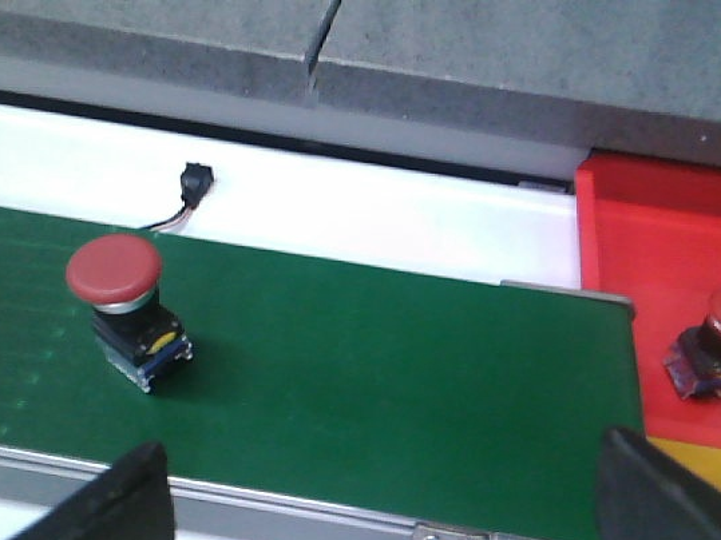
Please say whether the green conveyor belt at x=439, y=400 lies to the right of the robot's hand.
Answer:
Yes.
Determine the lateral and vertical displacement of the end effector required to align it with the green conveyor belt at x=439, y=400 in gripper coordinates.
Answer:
Right by 1.1 inches; down by 3.6 inches.
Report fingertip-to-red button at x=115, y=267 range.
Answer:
About 8.4 inches.
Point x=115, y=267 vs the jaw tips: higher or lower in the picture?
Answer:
Higher.
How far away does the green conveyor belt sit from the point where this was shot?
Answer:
About 13.2 inches.
